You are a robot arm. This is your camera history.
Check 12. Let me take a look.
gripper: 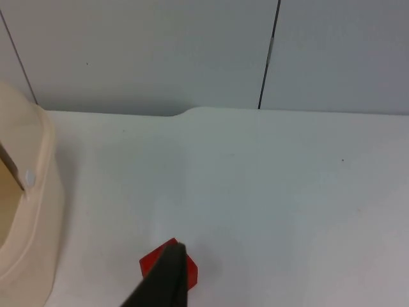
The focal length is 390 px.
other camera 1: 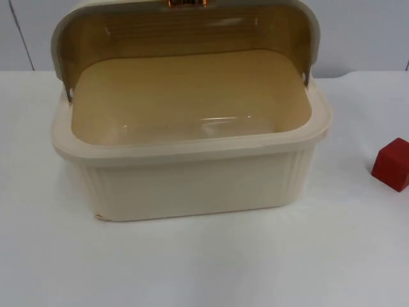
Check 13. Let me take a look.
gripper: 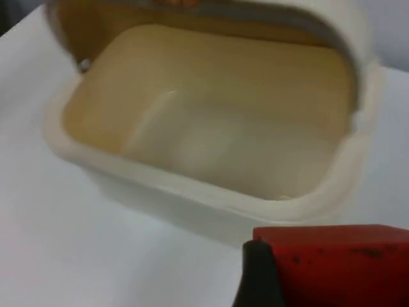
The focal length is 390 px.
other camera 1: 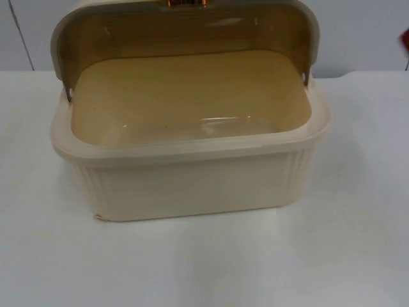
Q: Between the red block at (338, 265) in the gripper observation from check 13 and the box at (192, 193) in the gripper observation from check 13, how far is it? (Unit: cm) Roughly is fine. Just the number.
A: 25
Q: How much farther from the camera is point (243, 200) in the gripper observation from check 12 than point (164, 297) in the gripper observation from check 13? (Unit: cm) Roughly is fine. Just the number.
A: 13
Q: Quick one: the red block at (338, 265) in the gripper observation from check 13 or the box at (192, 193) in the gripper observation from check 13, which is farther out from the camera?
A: box
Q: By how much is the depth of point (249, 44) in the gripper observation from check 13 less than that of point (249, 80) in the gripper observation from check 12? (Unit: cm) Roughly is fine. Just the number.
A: 14
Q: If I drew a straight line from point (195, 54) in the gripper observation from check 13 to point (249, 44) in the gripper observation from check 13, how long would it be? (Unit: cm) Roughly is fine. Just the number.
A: 9
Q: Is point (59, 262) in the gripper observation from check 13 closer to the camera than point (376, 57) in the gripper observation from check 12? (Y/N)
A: Y
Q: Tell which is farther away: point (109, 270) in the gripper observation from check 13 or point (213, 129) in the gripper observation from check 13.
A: point (213, 129) in the gripper observation from check 13
